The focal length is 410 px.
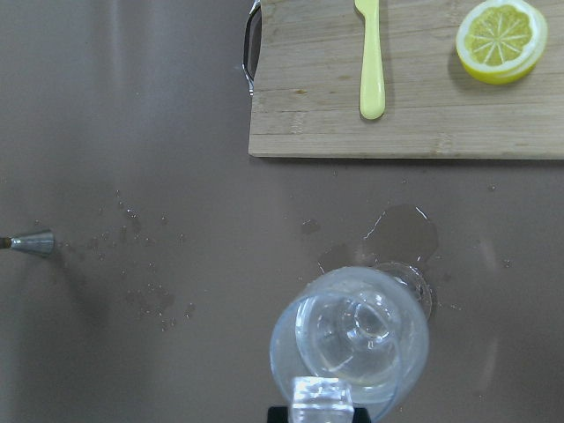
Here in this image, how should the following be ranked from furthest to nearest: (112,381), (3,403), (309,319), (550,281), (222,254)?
(3,403), (112,381), (222,254), (550,281), (309,319)

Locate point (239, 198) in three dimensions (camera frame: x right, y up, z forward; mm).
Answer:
(-47, 12, 436)

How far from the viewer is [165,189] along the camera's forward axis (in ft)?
1.563

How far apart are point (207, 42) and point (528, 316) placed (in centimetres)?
41.8

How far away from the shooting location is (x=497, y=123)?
1.072 feet

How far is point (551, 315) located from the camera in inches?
12.50

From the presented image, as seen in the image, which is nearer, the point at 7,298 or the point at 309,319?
the point at 309,319

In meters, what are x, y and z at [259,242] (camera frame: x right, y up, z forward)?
(-0.025, -0.034, 0.424)

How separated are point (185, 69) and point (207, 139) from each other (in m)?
0.092

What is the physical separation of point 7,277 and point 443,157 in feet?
1.962

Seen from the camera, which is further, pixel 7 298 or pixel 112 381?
pixel 7 298

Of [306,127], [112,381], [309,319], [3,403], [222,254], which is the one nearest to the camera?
[309,319]

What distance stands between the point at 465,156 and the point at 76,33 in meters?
0.522

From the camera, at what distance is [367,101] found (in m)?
0.363

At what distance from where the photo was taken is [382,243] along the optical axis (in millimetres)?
373

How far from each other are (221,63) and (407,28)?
202 mm

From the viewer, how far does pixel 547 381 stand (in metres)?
0.316

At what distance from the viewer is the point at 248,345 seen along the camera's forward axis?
0.421 m

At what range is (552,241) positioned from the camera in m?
0.320

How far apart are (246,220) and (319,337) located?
0.248m

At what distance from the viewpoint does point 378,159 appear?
1.244ft

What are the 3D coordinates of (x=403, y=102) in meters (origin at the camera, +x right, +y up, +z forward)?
(0.105, 0.094, 0.357)

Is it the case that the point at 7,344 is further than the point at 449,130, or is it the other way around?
the point at 7,344
